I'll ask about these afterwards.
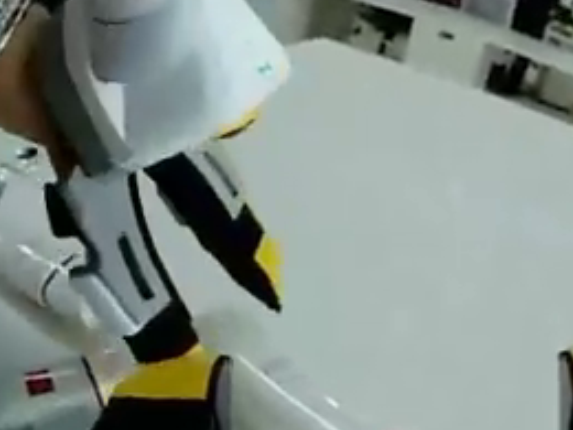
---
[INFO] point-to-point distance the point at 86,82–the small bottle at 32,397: 18.9 centimeters.
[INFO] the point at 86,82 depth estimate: 12.9 centimeters.
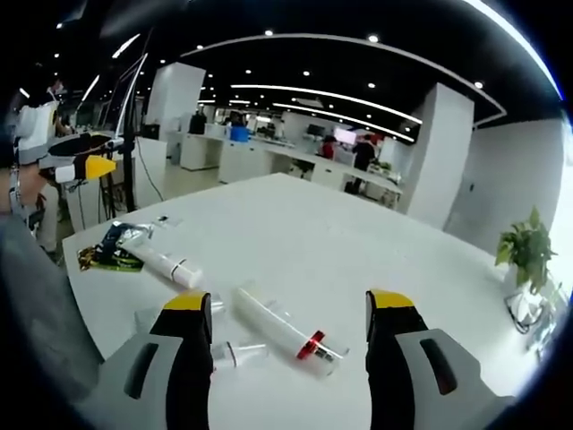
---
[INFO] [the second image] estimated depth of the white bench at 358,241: 52.0 centimeters.
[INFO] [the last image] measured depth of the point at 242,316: 22.9 centimeters.
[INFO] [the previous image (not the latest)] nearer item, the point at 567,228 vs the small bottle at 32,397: The small bottle at 32,397.
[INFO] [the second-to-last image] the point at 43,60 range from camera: 14.3 centimeters.
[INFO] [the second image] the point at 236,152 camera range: 275.7 centimeters.
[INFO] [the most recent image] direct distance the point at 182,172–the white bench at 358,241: 341.5 centimeters.
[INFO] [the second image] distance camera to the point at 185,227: 39.4 centimeters.
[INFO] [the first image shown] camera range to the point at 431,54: 218.1 centimeters.
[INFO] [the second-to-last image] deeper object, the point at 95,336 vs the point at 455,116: The point at 455,116.
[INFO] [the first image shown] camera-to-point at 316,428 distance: 24.8 centimeters.
